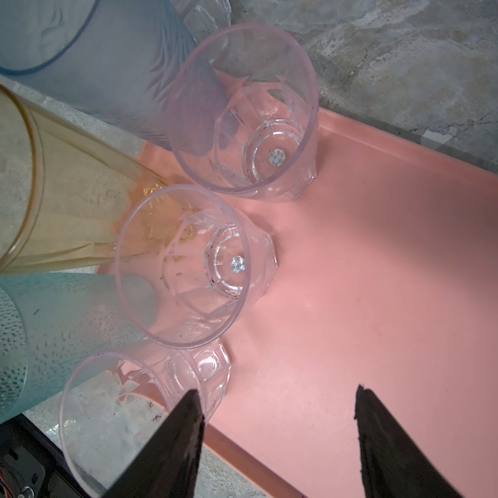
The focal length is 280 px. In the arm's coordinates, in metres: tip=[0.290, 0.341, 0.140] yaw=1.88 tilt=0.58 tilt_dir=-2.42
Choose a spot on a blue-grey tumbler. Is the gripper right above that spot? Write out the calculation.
Blue-grey tumbler: pixel (74, 55)
Where the gripper would land: (316, 325)
Gap right in the image: about -0.091 m
Gap up in the image: about 0.130 m
Image right, in the arm's axes = (cos(yaw), sin(yaw)) = (cos(1.88), sin(1.88)) = (-0.304, 0.953)
Image up, in the arm's axes = (-sin(yaw), cos(yaw)) = (-0.953, -0.304)
Move = gap right * image right + gap up * image up = -0.091 * (-0.304, 0.953) + 0.130 * (-0.953, -0.304) = (-0.096, -0.126) m
Goal = tip + move = (0.290, 0.341) + (-0.096, -0.126) = (0.194, 0.215) m
Distance to move = sqrt((-0.096)^2 + (-0.126)^2) = 0.158 m
Lined up (within 0.02 m)? 0.158 >= 0.02, so no
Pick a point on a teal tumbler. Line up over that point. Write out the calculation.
Teal tumbler: pixel (10, 345)
Where the gripper would land: (316, 325)
Gap right in the image: about -0.150 m
Gap up in the image: about 0.004 m
Image right, in the arm's axes = (cos(yaw), sin(yaw)) = (cos(1.88), sin(1.88)) = (-0.304, 0.953)
Image up, in the arm's axes = (-sin(yaw), cos(yaw)) = (-0.953, -0.304)
Move = gap right * image right + gap up * image up = -0.150 * (-0.304, 0.953) + 0.004 * (-0.953, -0.304) = (0.042, -0.144) m
Goal = tip + move = (0.290, 0.341) + (0.042, -0.144) = (0.332, 0.197) m
Distance to move = sqrt(0.042^2 + (-0.144)^2) = 0.150 m
Already lined up (within 0.02 m)? 0.150 >= 0.02, so no
